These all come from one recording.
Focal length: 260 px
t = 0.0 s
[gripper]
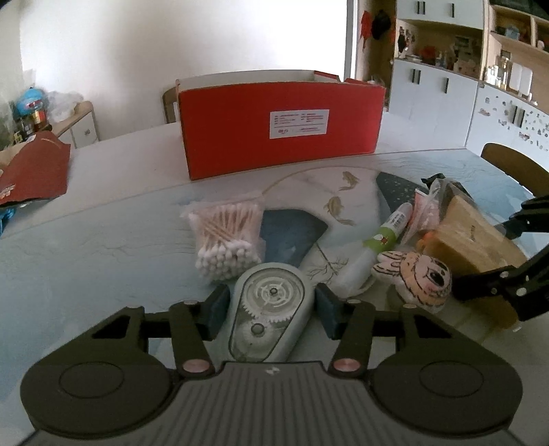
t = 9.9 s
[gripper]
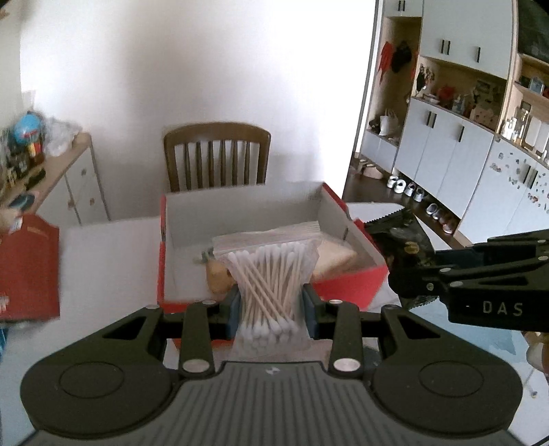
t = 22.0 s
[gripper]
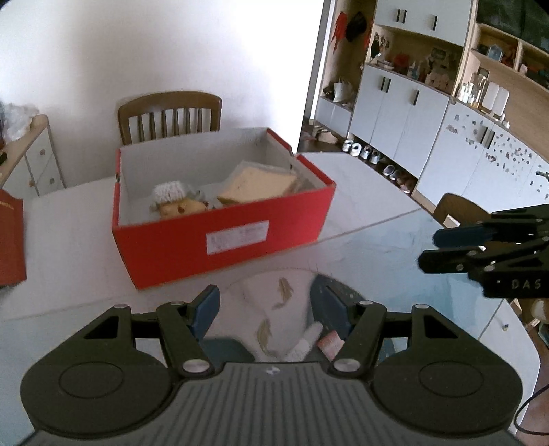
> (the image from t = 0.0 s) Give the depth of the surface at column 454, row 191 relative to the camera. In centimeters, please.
19
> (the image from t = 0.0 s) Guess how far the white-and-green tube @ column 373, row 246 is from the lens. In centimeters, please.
18
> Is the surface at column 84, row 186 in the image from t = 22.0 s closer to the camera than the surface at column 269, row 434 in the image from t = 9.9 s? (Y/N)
N
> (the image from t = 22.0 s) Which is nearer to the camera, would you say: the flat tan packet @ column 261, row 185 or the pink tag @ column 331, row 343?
pink tag
